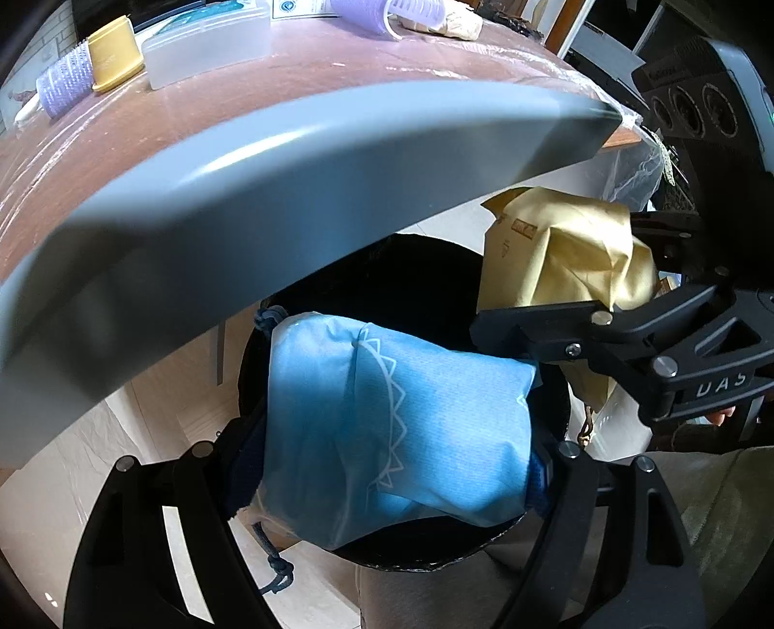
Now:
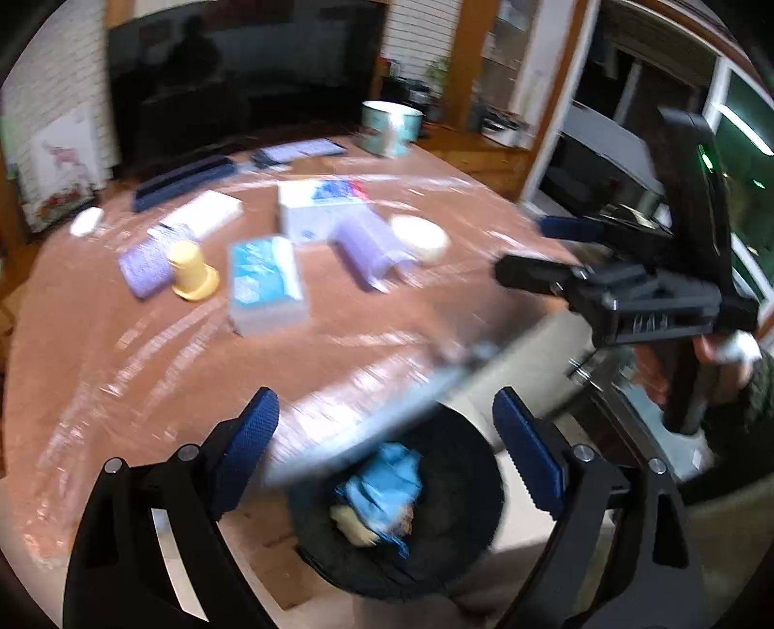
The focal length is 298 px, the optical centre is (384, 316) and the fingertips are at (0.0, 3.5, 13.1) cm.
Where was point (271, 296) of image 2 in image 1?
[214, 13]
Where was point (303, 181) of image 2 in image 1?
out of view
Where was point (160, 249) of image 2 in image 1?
[82, 52]
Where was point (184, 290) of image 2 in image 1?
[101, 79]
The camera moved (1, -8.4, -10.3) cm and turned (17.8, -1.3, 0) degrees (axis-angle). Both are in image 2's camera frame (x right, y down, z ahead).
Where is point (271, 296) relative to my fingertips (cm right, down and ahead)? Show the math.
In image 1: (214, 13)
Lens distortion: too large to triangulate
Estimated depth: about 19.2 cm
Right of the camera: about -7.7 cm
Down from the camera: about -1.4 cm
Offset = (right, down, depth) - fingertips = (-7.7, -1.4, 19.2) - (0.0, 3.5, 13.1) = (-7.7, -4.9, 6.1) cm
Between the fingers? no
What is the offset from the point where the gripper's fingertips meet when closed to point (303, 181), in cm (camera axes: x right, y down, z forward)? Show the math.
In image 1: out of view, so can't triangulate
Estimated depth: about 25.9 cm
Right of the camera: about -7.8 cm
Down from the camera: about -13.0 cm
Offset = (right, down, depth) - fingertips = (-7.8, -13.0, 25.9) - (0.0, 3.5, 13.1) = (-7.8, -16.5, 12.8) cm
Between the fingers? no
